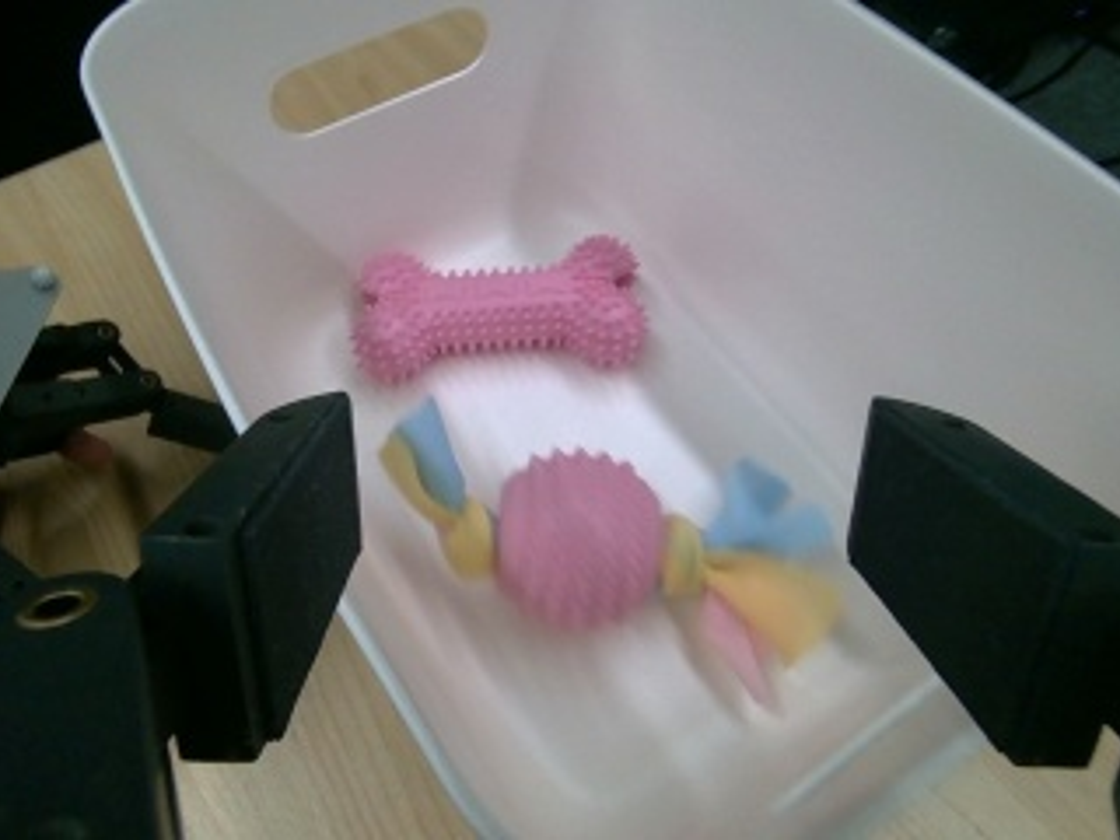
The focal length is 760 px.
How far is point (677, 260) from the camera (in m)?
0.317
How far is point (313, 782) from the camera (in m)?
0.244
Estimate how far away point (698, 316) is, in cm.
31.5
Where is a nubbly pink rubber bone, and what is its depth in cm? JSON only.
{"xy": [498, 309], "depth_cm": 29.7}
